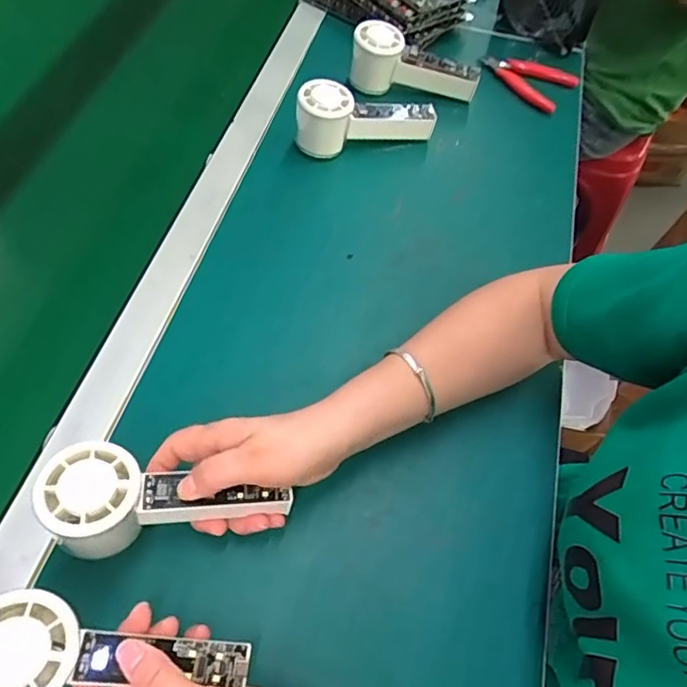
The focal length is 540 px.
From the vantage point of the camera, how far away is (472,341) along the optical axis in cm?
40.7

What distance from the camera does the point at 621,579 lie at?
261 millimetres

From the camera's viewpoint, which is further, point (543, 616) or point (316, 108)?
point (316, 108)

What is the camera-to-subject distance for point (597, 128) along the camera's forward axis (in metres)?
0.962

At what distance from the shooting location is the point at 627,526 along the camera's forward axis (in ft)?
0.869

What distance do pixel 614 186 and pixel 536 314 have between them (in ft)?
2.817

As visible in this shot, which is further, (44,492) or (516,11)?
(516,11)

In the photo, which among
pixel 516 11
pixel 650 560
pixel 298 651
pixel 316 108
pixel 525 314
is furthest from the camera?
pixel 516 11

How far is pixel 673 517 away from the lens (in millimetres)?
250

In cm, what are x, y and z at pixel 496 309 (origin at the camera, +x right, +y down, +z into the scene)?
(11.6, -2.6, 40.6)

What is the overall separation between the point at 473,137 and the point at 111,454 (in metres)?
0.508

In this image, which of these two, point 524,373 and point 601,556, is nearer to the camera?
point 601,556

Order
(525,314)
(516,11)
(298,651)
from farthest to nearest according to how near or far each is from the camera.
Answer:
(516,11)
(525,314)
(298,651)

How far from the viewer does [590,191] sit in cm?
108.6

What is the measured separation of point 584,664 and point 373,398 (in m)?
0.192

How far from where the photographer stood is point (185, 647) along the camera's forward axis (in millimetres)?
313

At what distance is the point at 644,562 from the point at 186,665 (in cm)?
25.1

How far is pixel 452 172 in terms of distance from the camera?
610mm

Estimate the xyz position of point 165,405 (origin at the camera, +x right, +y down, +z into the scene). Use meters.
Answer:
(-0.215, 0.076, 0.659)

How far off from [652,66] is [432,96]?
493 millimetres

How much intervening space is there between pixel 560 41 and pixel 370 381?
0.571 m

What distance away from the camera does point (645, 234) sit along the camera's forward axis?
165.5 centimetres

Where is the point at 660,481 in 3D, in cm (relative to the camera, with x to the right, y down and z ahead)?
(15.5, 6.7, 26.1)
